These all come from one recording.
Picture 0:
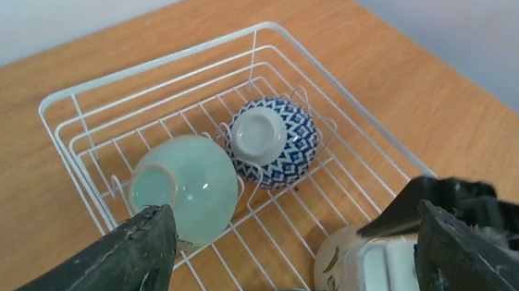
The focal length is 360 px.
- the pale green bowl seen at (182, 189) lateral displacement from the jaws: 10 centimeters to the left.
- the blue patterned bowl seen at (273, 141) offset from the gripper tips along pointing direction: 27 centimeters.
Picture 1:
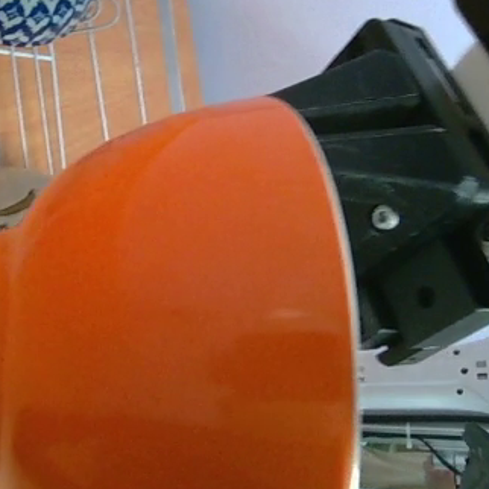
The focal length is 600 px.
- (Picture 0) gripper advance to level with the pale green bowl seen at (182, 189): 19 centimeters.
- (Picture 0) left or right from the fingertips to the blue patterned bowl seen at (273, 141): Left.
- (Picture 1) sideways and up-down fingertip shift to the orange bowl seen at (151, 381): 0 centimeters to the left and 2 centimeters up.
